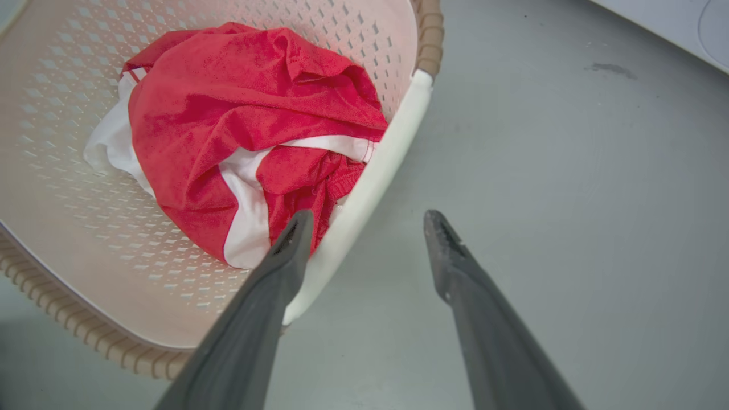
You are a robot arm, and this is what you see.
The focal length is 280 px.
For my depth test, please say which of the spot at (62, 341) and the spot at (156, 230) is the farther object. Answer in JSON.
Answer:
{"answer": "spot at (62, 341)"}
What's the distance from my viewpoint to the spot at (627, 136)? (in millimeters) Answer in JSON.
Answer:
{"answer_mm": 277}
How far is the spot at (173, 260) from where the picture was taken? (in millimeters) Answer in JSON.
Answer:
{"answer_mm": 210}
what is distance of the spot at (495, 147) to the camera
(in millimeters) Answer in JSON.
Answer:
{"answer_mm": 287}
